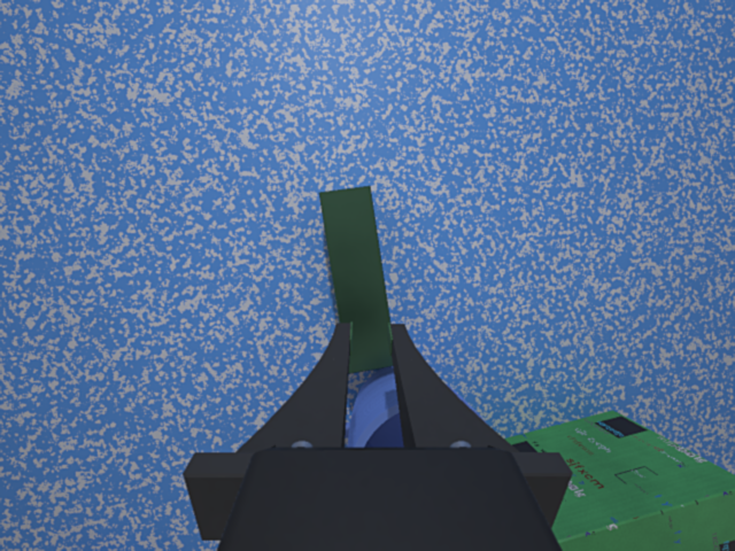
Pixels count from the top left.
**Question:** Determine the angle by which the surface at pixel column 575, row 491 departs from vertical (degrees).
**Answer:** 0°.

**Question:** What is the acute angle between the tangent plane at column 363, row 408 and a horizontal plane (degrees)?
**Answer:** 86°.

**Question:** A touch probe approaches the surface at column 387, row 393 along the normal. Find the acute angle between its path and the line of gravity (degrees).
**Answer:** 88°.

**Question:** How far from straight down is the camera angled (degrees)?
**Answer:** 5°.

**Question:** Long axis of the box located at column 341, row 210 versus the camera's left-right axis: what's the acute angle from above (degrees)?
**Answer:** 81°.

